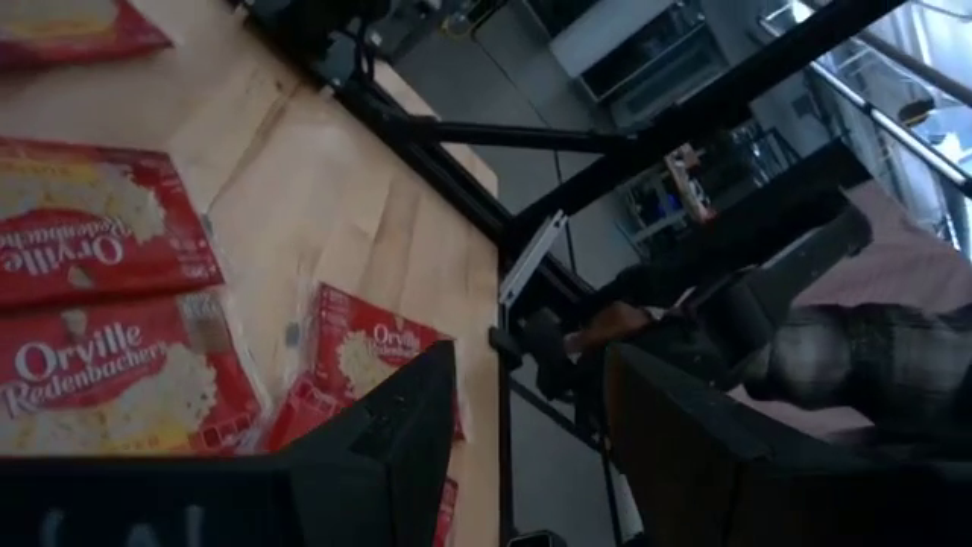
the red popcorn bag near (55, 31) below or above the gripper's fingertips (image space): above
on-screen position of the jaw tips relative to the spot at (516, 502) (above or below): above
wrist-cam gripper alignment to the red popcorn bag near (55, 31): 0.302 m to the left, then 0.099 m up
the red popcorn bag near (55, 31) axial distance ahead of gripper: 0.266 m
